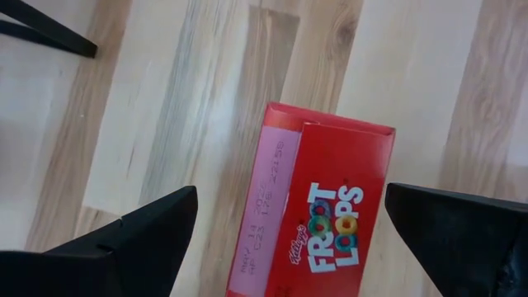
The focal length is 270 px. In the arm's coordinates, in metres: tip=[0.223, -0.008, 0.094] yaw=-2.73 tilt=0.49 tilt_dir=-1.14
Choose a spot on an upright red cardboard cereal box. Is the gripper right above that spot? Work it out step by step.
Upright red cardboard cereal box: pixel (318, 210)
Where the gripper would land: (290, 198)
Gap right in the picture ~ 0.011 m
Gap up in the picture ~ -0.005 m
Picture right, in the arm's axes = (cos(yaw), sin(yaw)) = (cos(-2.73), sin(-2.73)) = (-0.916, -0.400)
Picture up, in the arm's axes = (-sin(yaw), cos(yaw)) = (0.400, -0.916)
Move = gap right * picture right + gap up * picture up = 0.011 * (-0.916, -0.400) + (-0.005) * (0.400, -0.916) = (-0.012, 0.000) m
Goal = tip + move = (0.223, -0.008) + (-0.012, 0.000) = (0.211, -0.008) m
Length of the move = sqrt((-0.012)**2 + 0.000**2) = 0.012 m
Lined up (within 0.02 m)? 0.012 < 0.02, so yes
